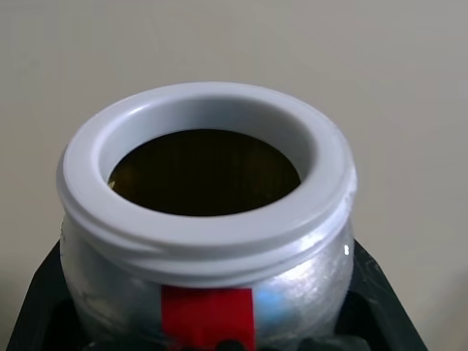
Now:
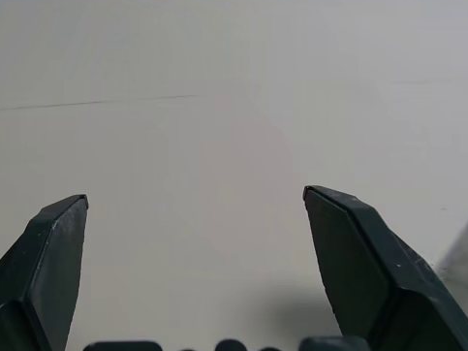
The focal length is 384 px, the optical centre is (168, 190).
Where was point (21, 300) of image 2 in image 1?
on the gripper
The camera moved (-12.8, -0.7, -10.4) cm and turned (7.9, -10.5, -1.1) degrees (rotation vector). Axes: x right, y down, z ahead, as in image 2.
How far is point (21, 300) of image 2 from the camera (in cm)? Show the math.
In image 1: it moves with the camera, so can't triangulate
Estimated depth ~ 7.7 cm
